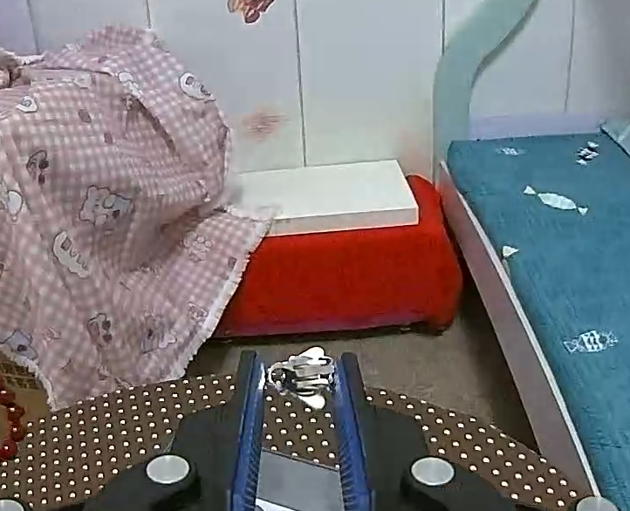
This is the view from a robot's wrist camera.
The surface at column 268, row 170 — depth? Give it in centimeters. roughly 154.2 centimeters
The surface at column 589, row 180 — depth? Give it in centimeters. roughly 124.9 centimeters
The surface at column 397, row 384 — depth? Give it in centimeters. roughly 132.5 centimeters
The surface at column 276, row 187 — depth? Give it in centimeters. roughly 143.2 centimeters
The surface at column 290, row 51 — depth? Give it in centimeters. roughly 136.9 centimeters
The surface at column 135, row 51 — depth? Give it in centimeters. roughly 112.8 centimeters
